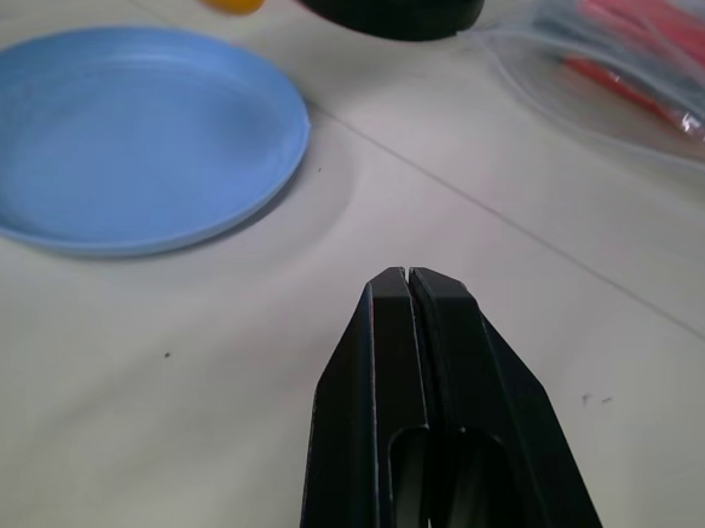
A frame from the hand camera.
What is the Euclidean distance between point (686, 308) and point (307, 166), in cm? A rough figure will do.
23 cm
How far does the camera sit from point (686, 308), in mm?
267 mm
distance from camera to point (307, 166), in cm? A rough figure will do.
28 cm
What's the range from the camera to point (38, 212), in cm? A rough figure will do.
22 cm
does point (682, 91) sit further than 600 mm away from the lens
Nope
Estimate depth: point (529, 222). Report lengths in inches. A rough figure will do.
11 in
